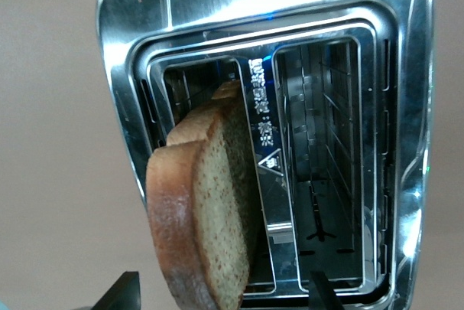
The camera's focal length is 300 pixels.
Does the end effector need a leftward or rightward shift to align with the toaster seen at (365,109)?
right
Across and up/down, how far is the bread slice seen at (203,200) from where the TCP is pointing (centimetres)? No need to be exact.
left 1cm; up 5cm
